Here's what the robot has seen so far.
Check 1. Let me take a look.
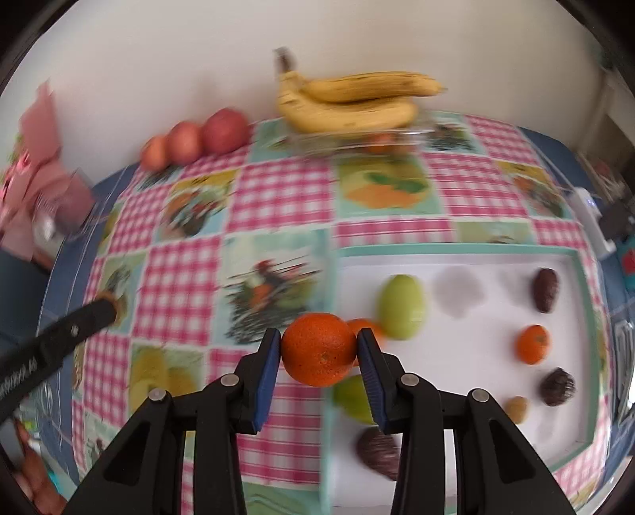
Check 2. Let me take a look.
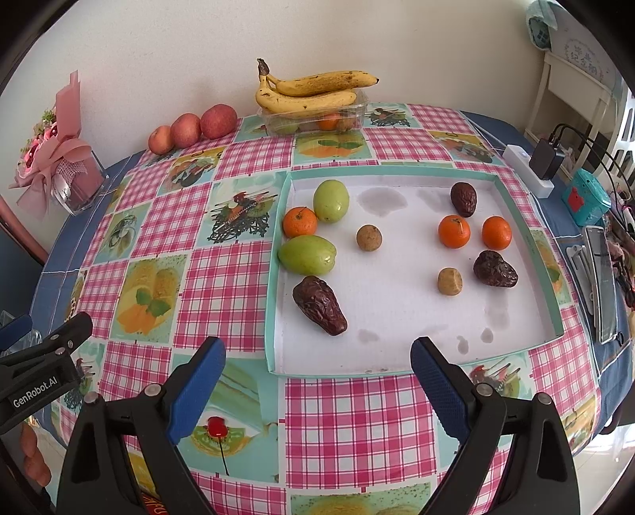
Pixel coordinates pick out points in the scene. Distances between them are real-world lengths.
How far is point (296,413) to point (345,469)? 6.4 cm.
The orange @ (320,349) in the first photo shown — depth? 10.8 cm.
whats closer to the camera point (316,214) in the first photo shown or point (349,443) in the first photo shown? Point (349,443) in the first photo shown.
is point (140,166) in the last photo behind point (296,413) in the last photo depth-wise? Yes.
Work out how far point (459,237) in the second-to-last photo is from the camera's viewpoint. 21.2 cm.
